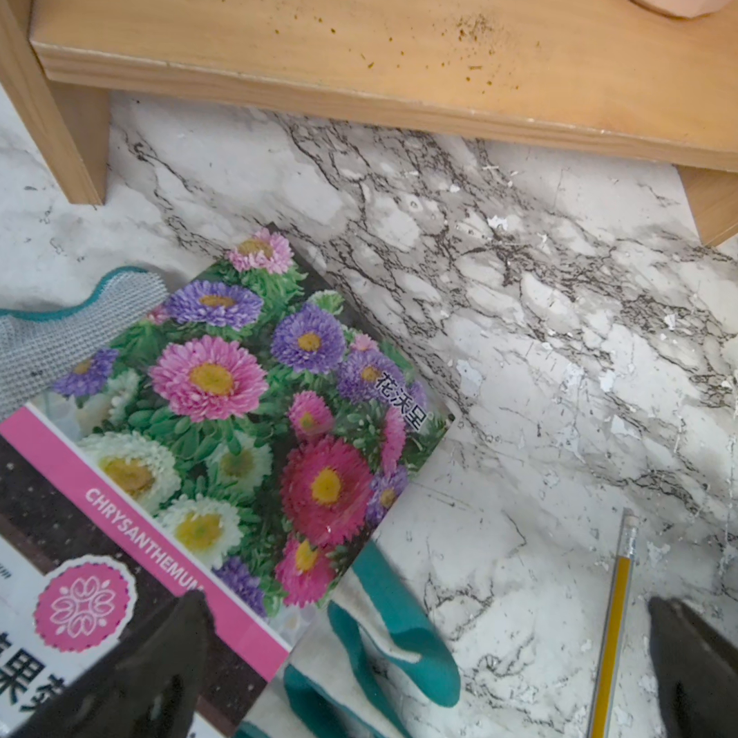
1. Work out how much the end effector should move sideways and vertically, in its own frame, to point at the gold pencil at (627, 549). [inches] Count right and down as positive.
(3.8, 3.5)
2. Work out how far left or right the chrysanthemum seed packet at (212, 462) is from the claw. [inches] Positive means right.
-2.8
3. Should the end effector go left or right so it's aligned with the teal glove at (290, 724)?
left
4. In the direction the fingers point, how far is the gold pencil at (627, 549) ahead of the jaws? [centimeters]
9.8
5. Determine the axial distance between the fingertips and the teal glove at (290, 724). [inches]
0.7
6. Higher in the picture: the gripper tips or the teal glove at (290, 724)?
The gripper tips.
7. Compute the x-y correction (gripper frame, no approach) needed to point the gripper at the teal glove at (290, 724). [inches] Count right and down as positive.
(-1.6, 2.8)
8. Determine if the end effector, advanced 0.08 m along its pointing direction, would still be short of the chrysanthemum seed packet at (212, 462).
No.
